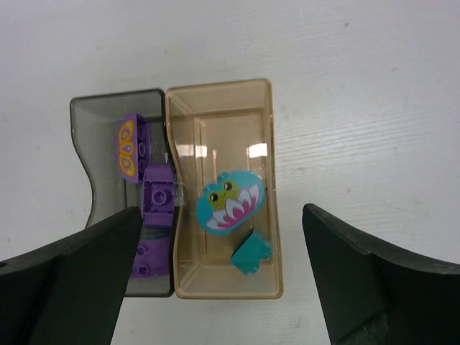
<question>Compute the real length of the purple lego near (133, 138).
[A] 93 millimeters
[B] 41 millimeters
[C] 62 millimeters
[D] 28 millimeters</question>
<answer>[C]</answer>
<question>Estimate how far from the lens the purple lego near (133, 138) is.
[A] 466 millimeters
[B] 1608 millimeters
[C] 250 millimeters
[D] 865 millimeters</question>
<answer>[C]</answer>
